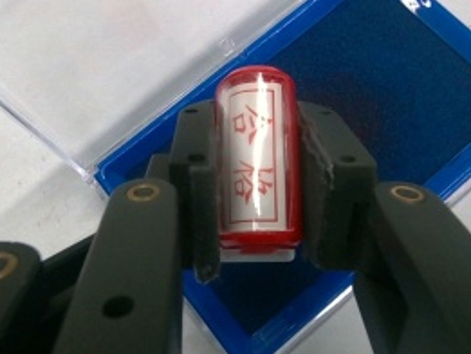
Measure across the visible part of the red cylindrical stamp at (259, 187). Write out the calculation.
Actual size ≈ 5.0 cm
Edges: (255, 67), (262, 258)
Apparent size = sqrt((262 - 255)^2 + (258 - 67)^2) = 191 px
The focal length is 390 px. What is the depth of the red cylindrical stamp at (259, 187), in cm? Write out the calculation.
Distance = focal length * actual size / apparent size = 390 * 5.0 / 191 = 10.2 cm
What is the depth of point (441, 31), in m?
0.137
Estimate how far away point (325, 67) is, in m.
0.138
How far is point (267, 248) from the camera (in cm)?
9.9
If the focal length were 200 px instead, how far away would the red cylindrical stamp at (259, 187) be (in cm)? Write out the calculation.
Distance = focal length * actual size / apparent size = 200 * 5.0 / 191 = 5.2 cm
